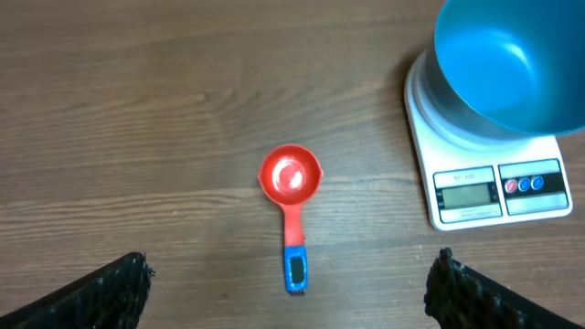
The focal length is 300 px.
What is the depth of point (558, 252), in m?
0.32
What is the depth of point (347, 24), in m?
0.39
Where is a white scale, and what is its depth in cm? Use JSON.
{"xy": [494, 181], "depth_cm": 31.8}
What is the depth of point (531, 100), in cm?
31.8
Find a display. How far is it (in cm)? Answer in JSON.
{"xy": [466, 196], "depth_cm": 31.5}
